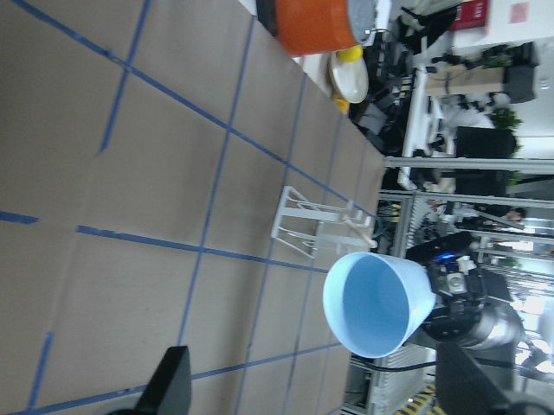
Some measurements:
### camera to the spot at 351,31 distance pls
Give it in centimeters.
84.1cm

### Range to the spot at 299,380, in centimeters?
112.5cm

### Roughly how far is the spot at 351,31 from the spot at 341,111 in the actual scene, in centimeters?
41.8cm

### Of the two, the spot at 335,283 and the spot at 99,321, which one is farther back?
the spot at 99,321

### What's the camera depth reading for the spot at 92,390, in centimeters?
59.2cm

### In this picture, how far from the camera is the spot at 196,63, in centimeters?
71.4cm

